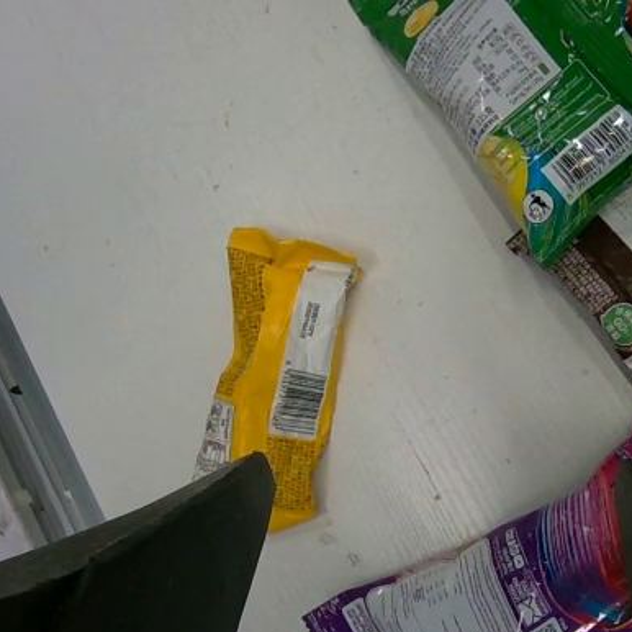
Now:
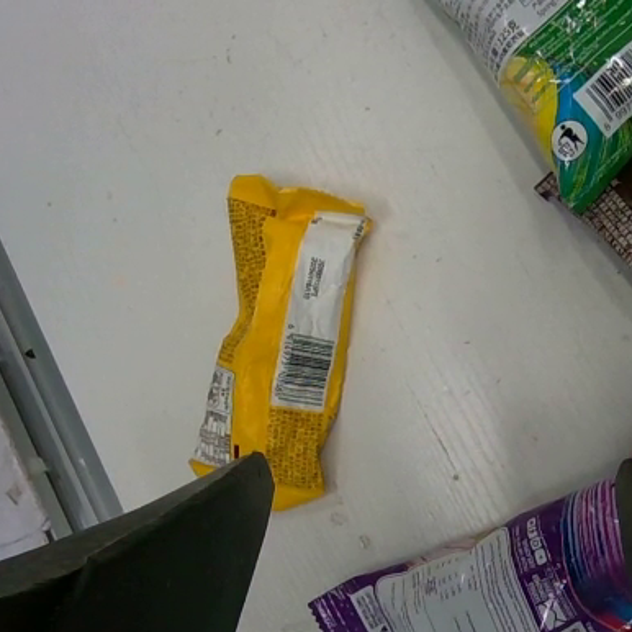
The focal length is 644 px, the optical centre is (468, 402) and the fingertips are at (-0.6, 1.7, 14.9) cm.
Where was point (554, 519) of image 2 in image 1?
[530, 528]
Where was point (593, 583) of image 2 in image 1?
[565, 583]
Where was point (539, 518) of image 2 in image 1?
[516, 528]
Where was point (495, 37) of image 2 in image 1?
[474, 119]
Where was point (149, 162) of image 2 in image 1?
[148, 213]
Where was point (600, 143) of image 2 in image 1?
[563, 209]
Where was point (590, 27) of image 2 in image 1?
[554, 114]
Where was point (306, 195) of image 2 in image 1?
[303, 246]
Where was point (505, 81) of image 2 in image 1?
[482, 155]
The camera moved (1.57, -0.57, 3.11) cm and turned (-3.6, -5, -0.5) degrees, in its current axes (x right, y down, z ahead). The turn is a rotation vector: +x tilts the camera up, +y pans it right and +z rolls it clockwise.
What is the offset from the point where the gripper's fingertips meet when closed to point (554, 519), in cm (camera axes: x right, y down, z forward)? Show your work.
Same point in image 1: (530, 528)
Lens distortion: small
With the camera's turn undone = (530, 528) rotated by (3.6, 5, 0.5) degrees = (585, 488)
Shift in x = 585 − 554 = 31 px
Pixels from centre = 585 − 468 = 117 px
Depth = (focal length × move right − pixels from centre × move ahead) ÷ shift = (644 × 1.57 − 117 × 3.11) ÷ 31 = (1011.08 − 363.87) ÷ 31 = 647.21 ÷ 31 = 20.9 cm
Right of the camera = (x − centre x) × depth ÷ focal length = (554 − 468) × 20.9 ÷ 644 = 2.8 cm
Down from the camera = (y − centre y) × depth ÷ focal length = (519 − 402) × 20.9 ÷ 644 = 3.8 cm
Offset = (right, down, depth) − fingertips = (2.8, 3.8, 20.9) − (-0.6, 1.7, 14.9) = (3.4, 2.1, 6.0) cm
Between the fingers? no
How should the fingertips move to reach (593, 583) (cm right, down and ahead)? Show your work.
Same point in image 1: (565, 583)
Lens distortion: small
With the camera's turn undone = (565, 583) rotated by (3.6, 5, 0.5) degrees = (620, 544)
Shift in y = 544 − 583 = -39 px
Pixels from centre = 544 − 402 = 142 px
Depth = (focal length × move down − pixels from centre × move ahead) ÷ shift = (644 × (-0.57) − 142 × 3.11) ÷ (-39) = (-367.08 − 441.62) ÷ (-39) = -808.7 ÷ (-39) = 20.7 cm
Right of the camera = (x − centre x) × depth ÷ focal length = (593 − 468) × 20.7 ÷ 644 = 4.0 cm
Down from the camera = (y − centre y) × depth ÷ focal length = (583 − 402) × 20.7 ÷ 644 = 5.8 cm
Offset = (right, down, depth) − fingertips = (4.0, 5.8, 20.7) − (-0.6, 1.7, 14.9) = (4.6, 4.1, 5.8) cm
Between the fingers? no
